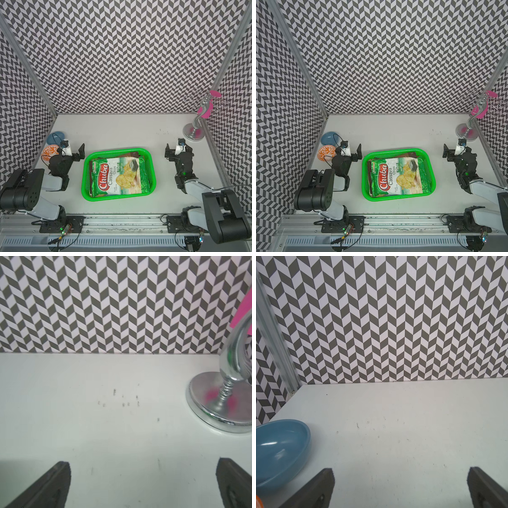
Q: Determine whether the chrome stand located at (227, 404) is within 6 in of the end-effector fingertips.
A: nope
